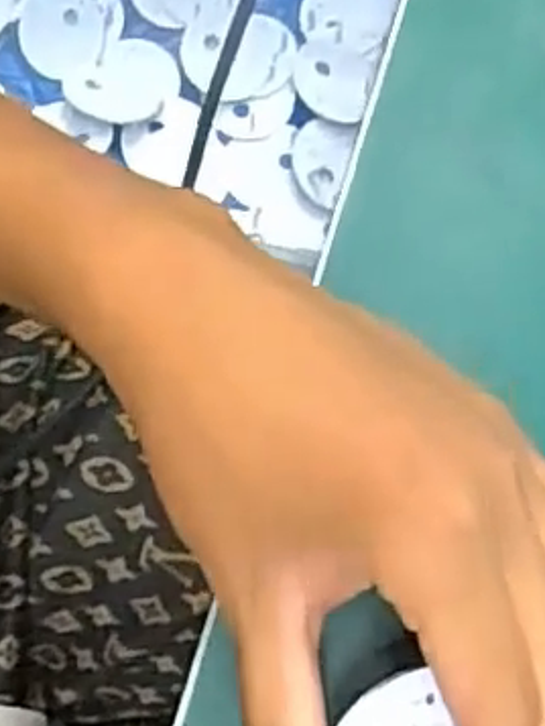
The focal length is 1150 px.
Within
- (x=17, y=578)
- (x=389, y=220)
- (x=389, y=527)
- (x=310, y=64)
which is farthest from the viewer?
(x=310, y=64)

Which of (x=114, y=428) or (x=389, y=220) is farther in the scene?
(x=114, y=428)

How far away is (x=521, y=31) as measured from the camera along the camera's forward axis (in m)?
0.308

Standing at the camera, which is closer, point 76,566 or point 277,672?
point 277,672

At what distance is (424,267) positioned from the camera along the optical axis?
1.004ft

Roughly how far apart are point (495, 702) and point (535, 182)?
5.55 inches

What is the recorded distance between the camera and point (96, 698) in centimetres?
48.5

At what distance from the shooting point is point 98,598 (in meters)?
0.445

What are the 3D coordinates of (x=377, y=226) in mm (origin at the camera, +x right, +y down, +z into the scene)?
(28, -36, 304)

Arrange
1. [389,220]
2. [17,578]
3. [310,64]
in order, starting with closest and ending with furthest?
[389,220] < [17,578] < [310,64]

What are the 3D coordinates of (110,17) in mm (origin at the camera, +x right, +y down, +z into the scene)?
(-111, -237, 787)

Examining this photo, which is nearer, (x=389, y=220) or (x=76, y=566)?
(x=389, y=220)

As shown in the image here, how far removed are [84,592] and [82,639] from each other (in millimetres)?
23

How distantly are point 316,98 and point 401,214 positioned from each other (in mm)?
471

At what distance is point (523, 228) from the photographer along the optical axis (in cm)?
30.6

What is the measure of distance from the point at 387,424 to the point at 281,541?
0.109ft

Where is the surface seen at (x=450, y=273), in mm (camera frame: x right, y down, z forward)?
(48, -24, 307)

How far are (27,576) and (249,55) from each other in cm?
45.9

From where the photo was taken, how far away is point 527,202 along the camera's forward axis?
1.003ft

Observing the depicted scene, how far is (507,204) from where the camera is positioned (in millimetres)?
306

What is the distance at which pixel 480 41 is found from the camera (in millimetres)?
308

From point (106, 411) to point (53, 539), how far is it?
5.3cm

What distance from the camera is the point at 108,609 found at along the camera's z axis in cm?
44.5
